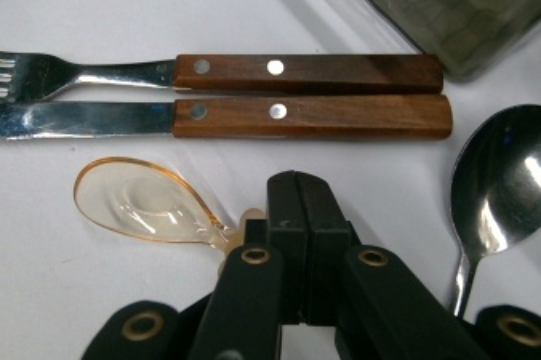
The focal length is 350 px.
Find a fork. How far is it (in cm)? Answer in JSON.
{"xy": [40, 74], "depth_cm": 13.1}
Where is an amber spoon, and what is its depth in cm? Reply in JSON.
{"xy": [140, 207], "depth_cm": 11.8}
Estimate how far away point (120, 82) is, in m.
0.129
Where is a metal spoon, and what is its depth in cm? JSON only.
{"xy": [511, 175], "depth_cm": 10.8}
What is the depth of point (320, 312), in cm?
7.4
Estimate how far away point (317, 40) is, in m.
0.139
